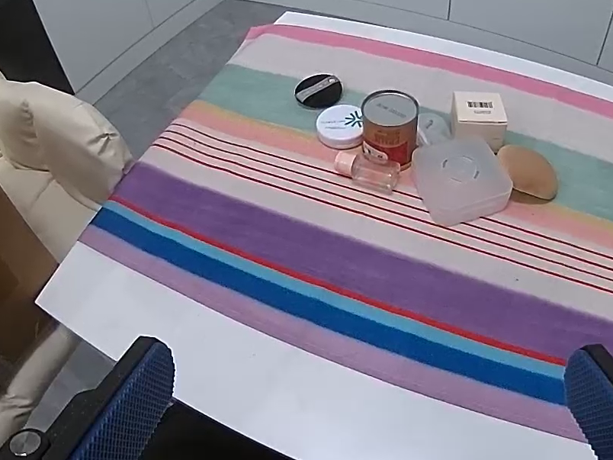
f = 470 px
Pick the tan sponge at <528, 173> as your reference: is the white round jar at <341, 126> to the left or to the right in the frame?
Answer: left
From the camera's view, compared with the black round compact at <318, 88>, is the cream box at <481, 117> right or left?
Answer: right
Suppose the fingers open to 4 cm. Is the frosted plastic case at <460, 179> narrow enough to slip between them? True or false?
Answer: false
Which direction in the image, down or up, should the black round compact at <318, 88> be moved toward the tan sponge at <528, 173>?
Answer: down
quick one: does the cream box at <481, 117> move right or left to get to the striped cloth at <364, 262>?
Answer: left
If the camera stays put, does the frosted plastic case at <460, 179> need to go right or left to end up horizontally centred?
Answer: left
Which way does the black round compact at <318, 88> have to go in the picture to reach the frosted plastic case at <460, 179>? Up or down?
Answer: down
